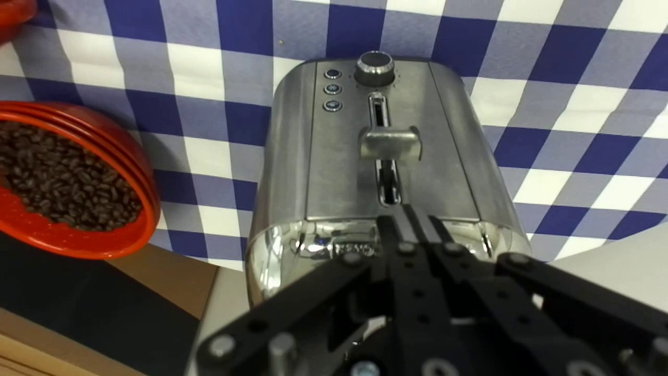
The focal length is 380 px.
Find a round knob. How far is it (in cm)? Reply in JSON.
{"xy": [374, 69], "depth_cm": 24.3}
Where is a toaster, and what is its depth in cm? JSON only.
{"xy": [379, 147], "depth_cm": 17.8}
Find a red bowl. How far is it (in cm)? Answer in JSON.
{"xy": [59, 239], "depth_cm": 35.8}
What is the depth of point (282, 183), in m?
0.20
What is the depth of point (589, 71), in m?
0.29
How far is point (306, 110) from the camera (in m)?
0.24
